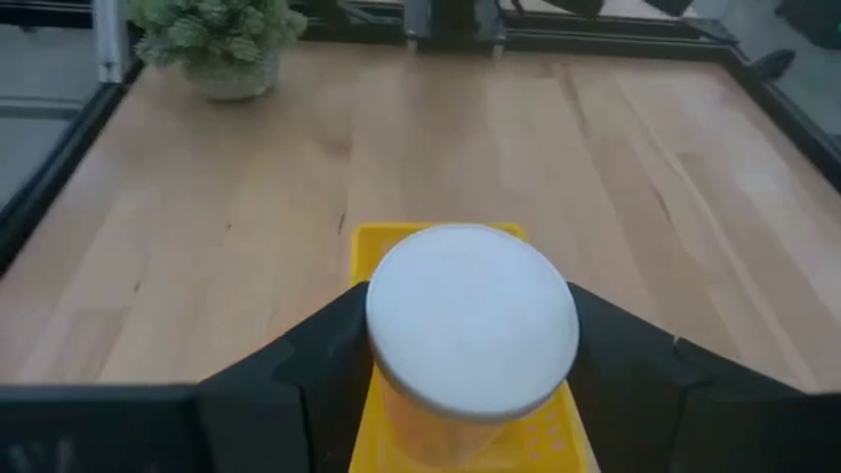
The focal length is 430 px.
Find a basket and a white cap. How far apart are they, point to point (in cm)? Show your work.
Basket: pixel (539, 446), depth ≈ 19.8 cm
White cap: pixel (471, 306), depth ≈ 8.1 cm
Gap in the image plane ≈ 9.7 cm
Depth gap = 19.8 − 8.1 = 11.7 cm
Total distance = √(gap in the image plane² + depth gap²) = √(9.7² + 11.7²) = 15.2 cm
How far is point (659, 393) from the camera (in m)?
0.063
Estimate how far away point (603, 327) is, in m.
0.078
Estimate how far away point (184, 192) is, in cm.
34.7
